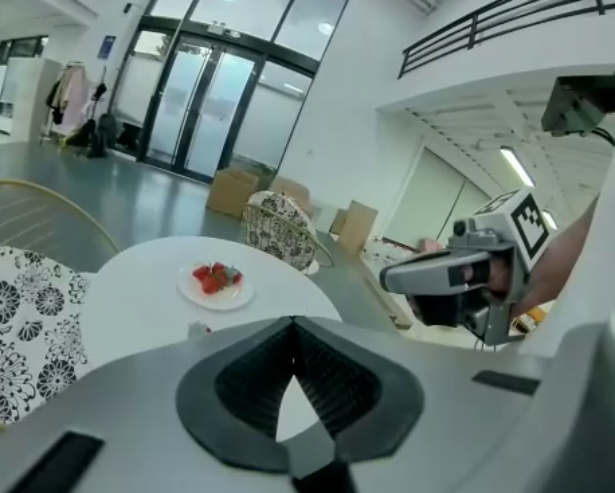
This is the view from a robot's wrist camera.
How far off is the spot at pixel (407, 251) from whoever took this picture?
159.1 in

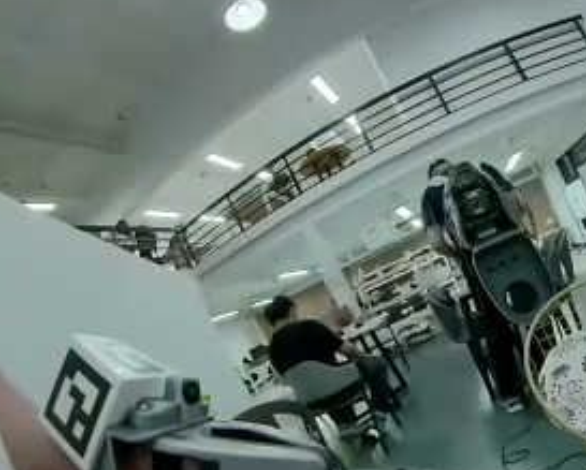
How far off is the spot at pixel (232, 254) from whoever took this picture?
237.2 in

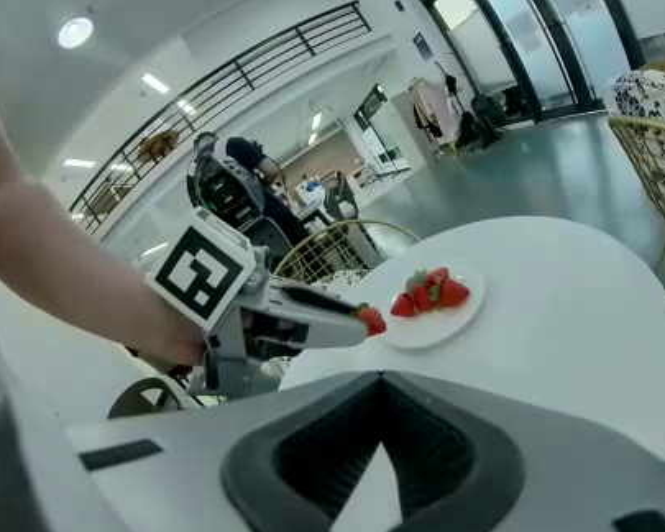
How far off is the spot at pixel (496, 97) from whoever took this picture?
112.5 in

